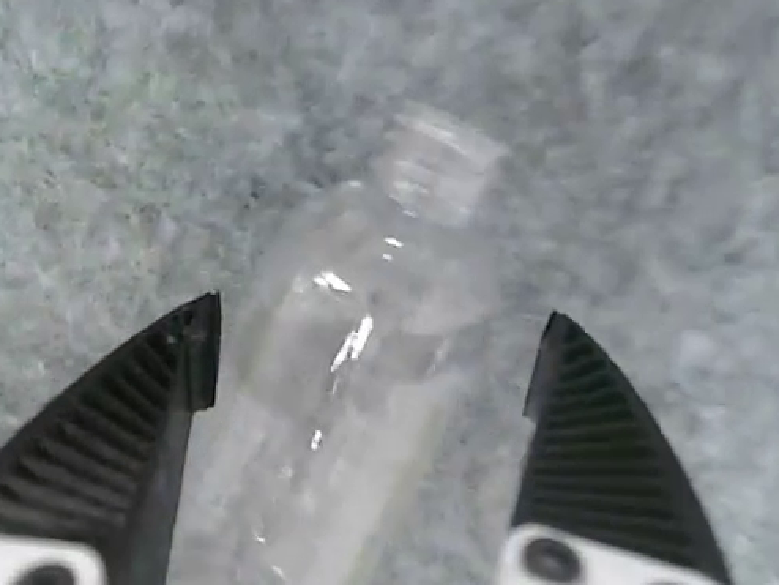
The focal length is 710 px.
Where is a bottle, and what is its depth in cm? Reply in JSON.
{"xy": [339, 379], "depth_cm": 15.6}
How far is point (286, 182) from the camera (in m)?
0.140
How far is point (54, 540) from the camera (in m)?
0.077
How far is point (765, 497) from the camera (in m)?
0.175
